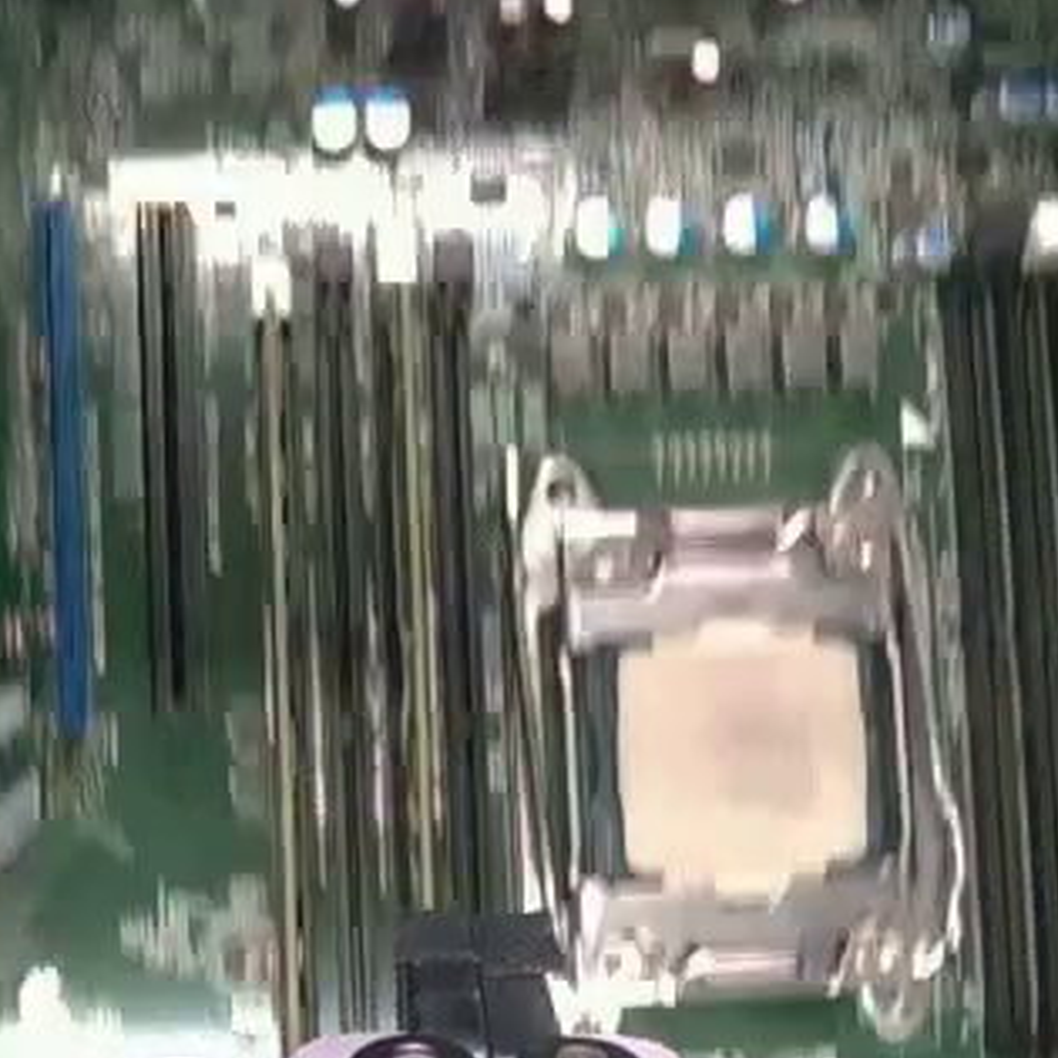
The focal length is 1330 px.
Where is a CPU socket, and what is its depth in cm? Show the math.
Location: (740, 814)
Opposite edges: (728, 509), (743, 993)
Span in the image = √((743 - 728)² + (993 - 509)²) = 484 px
Actual span ≈ 8.3 cm
Depth = focal length · actual span / span in the image = 1330 · 8.3 / 484 = 22.8 cm
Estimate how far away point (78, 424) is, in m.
0.23
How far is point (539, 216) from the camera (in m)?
0.24
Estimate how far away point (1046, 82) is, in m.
0.24
